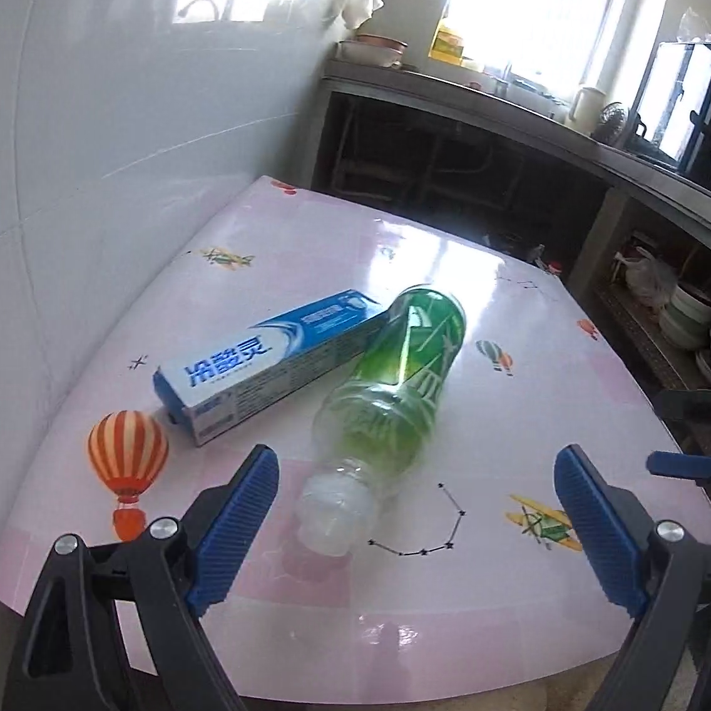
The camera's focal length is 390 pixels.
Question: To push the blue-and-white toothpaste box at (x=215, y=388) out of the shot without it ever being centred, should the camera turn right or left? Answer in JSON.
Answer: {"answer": "right"}

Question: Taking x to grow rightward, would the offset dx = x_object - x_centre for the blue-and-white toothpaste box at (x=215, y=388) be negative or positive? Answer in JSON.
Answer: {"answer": "negative"}

